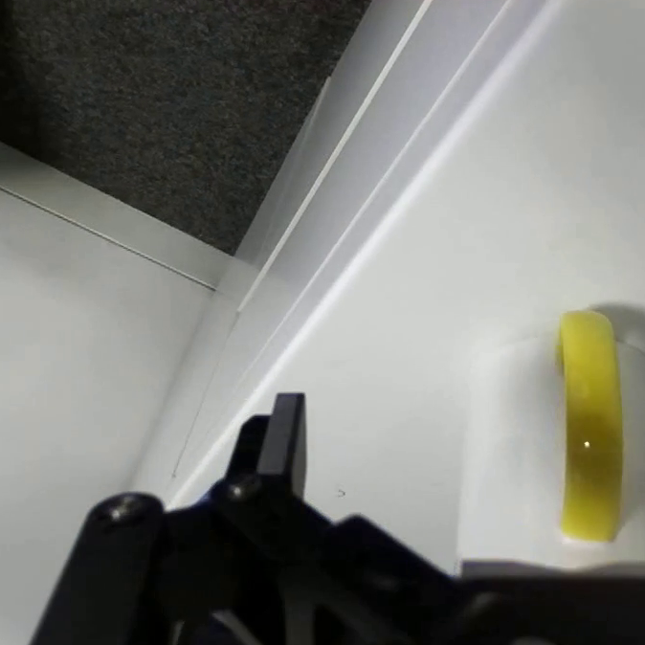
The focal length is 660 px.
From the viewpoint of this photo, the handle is 18.3 cm away.
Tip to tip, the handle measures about 7.3 cm.
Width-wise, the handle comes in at 1.5 cm.
